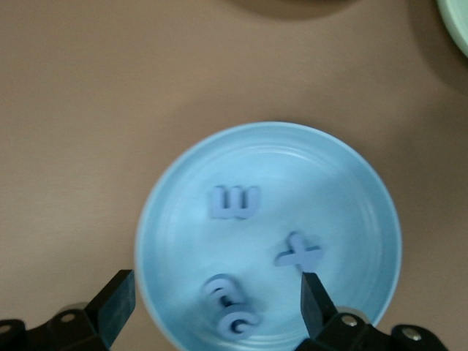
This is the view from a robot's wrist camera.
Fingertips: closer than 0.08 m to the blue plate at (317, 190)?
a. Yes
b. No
b
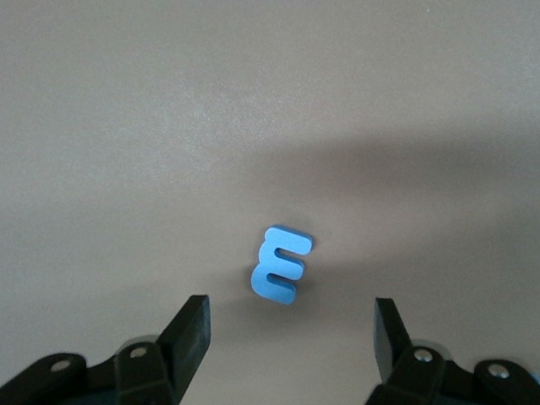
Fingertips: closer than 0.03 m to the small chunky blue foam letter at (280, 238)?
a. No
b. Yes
a
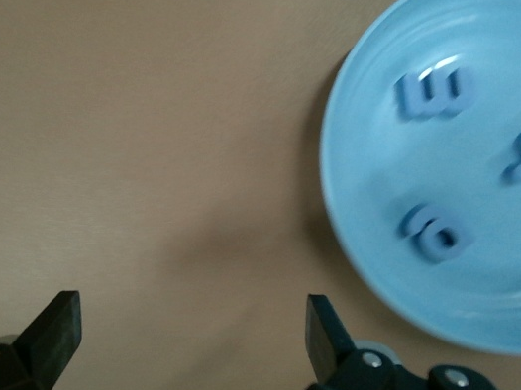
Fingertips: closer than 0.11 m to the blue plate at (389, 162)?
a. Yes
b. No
b
